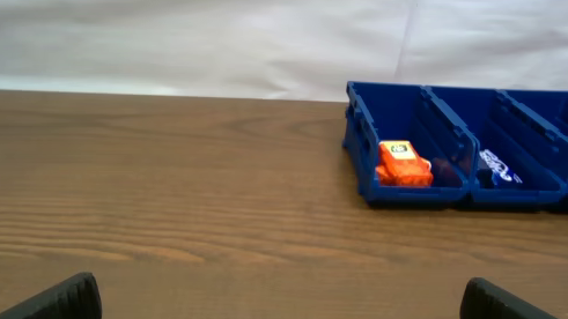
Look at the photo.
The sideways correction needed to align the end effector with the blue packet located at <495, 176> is 21.8 centimetres to the right.
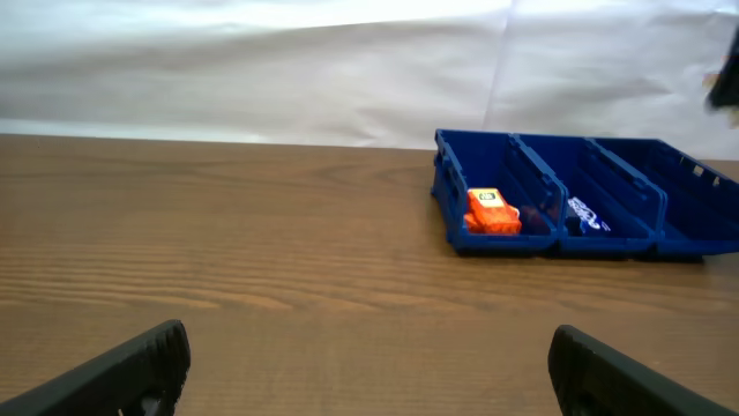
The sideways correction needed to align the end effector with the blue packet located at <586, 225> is 22.1 centimetres to the right.
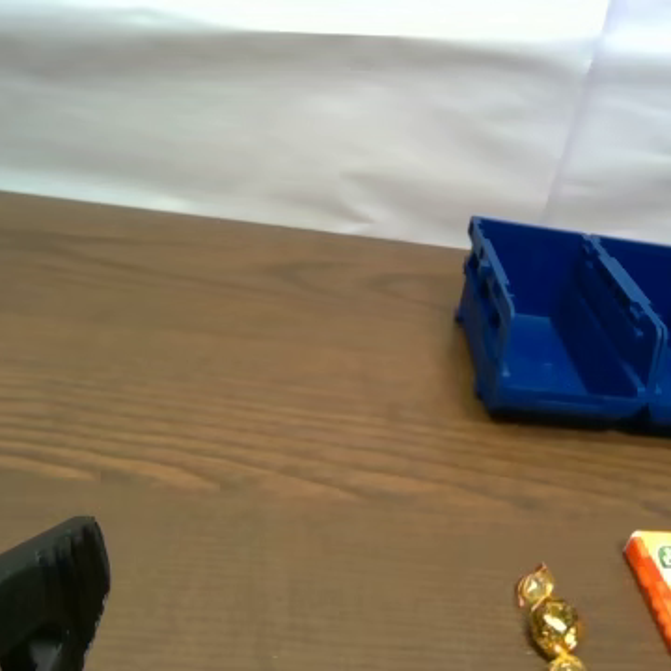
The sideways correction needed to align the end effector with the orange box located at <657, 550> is 12.9 centimetres to the right.
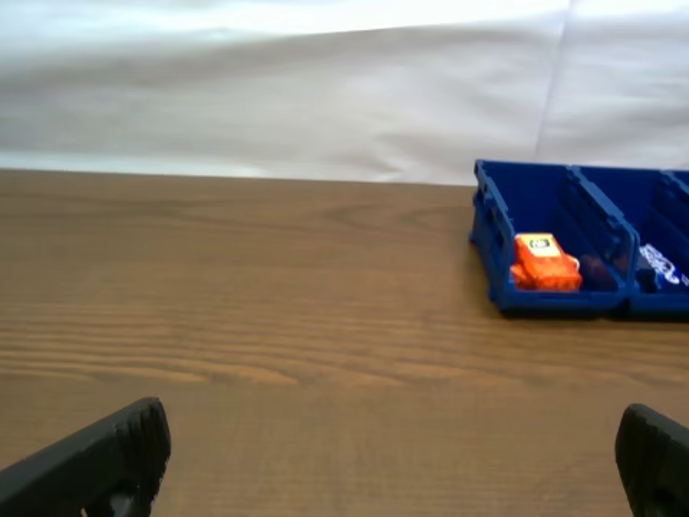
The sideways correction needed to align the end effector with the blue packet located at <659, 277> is 21.8 centimetres to the right.
